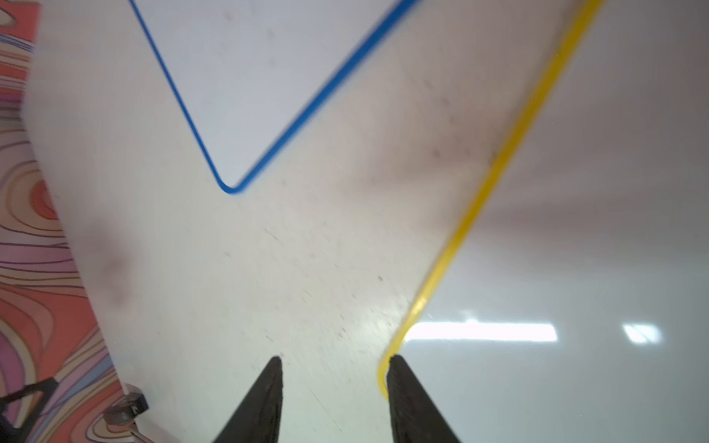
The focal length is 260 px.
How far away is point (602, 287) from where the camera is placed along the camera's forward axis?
118mm

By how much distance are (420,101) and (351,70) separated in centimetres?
4.4

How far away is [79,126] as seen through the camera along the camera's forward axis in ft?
1.187

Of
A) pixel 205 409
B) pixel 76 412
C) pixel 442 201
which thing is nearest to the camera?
pixel 442 201

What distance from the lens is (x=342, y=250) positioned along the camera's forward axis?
0.586 ft

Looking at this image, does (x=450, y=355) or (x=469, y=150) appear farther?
(x=450, y=355)

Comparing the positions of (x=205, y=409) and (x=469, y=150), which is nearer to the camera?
(x=469, y=150)

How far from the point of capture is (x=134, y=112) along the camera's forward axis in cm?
27.6

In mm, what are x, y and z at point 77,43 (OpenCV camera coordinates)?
(-357, -214, 311)

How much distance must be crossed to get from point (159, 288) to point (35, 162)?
527 millimetres

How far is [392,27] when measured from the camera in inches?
5.30

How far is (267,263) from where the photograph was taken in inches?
8.60

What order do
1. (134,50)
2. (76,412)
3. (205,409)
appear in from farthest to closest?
1. (76,412)
2. (205,409)
3. (134,50)

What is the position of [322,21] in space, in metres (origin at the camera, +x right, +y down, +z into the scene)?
(-0.019, -0.109, 0.150)

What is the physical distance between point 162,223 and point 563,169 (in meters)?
0.367

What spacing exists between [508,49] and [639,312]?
0.380ft

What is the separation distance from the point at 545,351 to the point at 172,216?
34.2cm

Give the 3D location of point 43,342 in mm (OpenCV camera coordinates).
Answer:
(-661, 241, 501)

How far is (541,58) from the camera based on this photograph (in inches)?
4.39

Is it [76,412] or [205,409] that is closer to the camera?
[205,409]

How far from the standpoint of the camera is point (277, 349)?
0.774 feet

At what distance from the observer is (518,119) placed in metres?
0.119

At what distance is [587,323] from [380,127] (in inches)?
5.19
